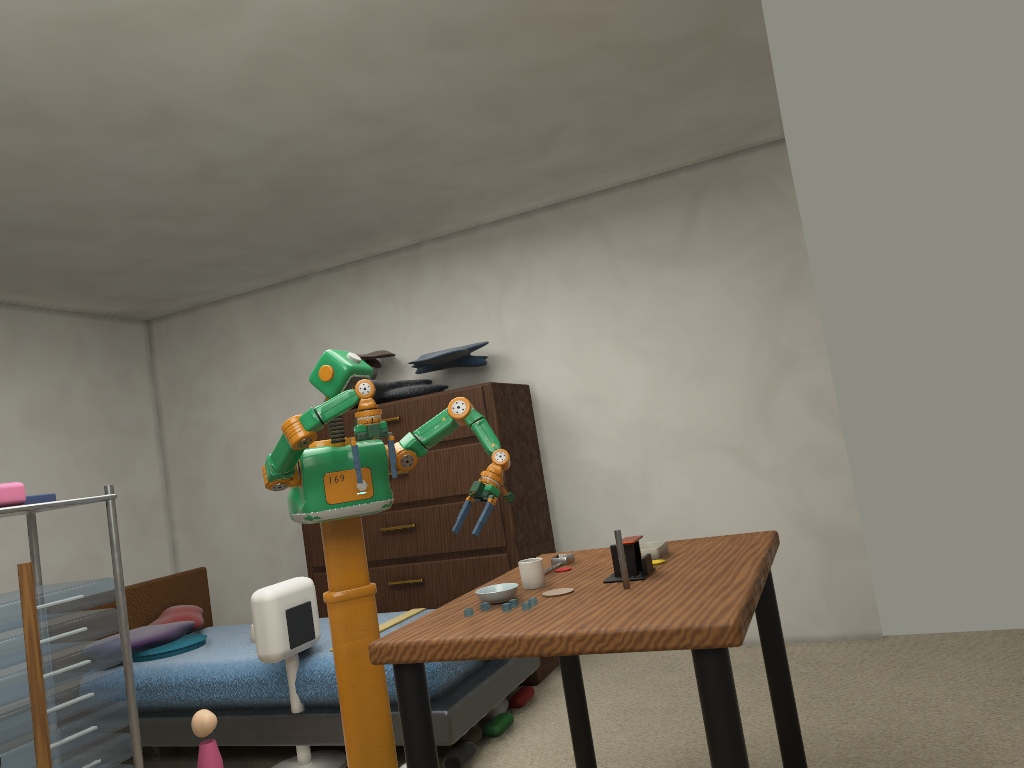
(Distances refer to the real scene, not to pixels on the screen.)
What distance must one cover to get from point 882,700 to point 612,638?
82.06 inches

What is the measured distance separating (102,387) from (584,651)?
4743mm

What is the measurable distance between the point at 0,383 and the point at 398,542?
2608 millimetres

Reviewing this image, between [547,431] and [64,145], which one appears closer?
[64,145]

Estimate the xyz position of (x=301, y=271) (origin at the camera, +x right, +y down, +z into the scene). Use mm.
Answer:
(-1373, -734, 5008)

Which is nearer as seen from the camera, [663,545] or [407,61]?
[663,545]

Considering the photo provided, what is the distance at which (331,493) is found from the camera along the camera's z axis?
2140 mm

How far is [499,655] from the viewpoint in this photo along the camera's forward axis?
155.8cm

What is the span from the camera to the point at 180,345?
5.51 metres

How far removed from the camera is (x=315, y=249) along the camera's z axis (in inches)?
180.72

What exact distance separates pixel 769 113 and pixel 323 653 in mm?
3155

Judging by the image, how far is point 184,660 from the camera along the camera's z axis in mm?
3543

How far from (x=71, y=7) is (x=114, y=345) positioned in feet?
12.08

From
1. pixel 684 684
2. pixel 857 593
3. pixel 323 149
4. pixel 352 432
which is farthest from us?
pixel 352 432

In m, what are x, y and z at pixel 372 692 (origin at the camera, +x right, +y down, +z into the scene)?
(-0.414, 0.916, 2.279)

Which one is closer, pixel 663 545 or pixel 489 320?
pixel 663 545

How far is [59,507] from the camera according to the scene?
2781 millimetres

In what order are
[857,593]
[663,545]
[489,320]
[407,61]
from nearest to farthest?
[663,545] < [407,61] < [857,593] < [489,320]

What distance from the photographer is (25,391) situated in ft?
15.40

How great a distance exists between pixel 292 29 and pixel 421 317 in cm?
249.3

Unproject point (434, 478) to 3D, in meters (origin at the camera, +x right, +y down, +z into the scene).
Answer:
(-0.411, 0.501, 4.069)

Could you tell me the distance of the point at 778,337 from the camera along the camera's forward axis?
3.95 m

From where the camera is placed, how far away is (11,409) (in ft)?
15.07
